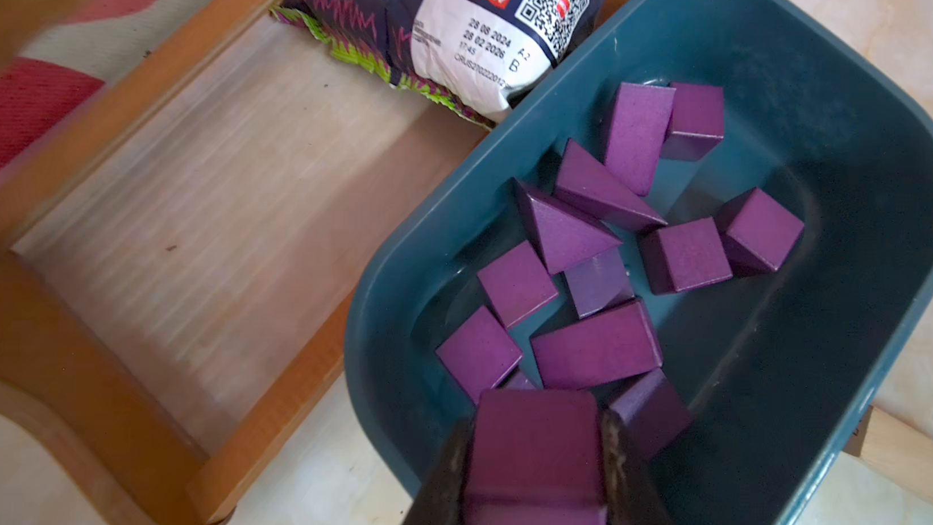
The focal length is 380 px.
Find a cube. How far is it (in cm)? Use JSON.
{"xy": [480, 354], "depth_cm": 17.0}
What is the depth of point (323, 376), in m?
0.171
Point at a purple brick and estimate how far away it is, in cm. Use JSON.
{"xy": [642, 102], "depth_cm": 19.4}
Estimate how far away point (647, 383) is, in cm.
18.1
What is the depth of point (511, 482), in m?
0.076
